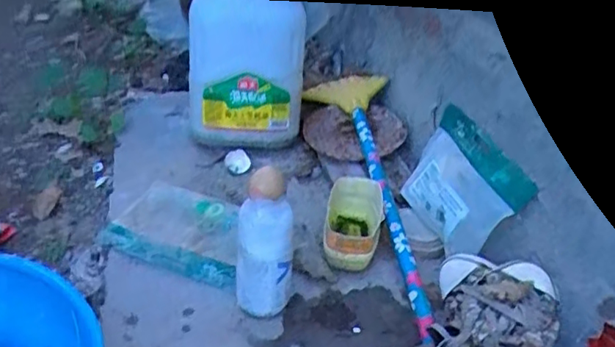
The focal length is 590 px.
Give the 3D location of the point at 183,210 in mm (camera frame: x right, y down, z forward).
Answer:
(-192, 58, 916)

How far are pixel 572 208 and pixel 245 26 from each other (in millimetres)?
564

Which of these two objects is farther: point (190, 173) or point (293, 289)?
point (190, 173)

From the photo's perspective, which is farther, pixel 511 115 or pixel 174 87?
pixel 174 87

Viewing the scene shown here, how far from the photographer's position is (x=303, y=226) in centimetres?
89.6

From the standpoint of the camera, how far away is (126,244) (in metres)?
0.83

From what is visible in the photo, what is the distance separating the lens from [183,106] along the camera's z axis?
47.60 inches

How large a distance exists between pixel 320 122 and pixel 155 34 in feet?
2.79

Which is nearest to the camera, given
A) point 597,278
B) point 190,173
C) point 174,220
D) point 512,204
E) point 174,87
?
point 597,278

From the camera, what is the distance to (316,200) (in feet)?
3.24

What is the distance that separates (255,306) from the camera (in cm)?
71.0

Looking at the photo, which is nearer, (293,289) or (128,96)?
(293,289)

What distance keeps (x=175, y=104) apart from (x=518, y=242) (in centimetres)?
78.2

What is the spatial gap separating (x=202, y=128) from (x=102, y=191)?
20.7cm

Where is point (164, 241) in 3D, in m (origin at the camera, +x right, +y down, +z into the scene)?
(-0.205, 0.097, 0.844)

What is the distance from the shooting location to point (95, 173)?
3.504 feet

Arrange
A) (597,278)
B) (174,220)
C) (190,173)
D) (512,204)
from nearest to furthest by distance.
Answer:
(597,278) → (512,204) → (174,220) → (190,173)

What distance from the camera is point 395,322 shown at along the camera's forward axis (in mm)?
737

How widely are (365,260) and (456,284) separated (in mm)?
127

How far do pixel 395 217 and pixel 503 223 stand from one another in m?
0.15

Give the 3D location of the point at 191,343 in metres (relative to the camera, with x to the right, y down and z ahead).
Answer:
(-0.137, 0.200, 0.694)

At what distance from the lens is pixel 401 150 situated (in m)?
1.07

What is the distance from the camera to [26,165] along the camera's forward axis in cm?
105.9
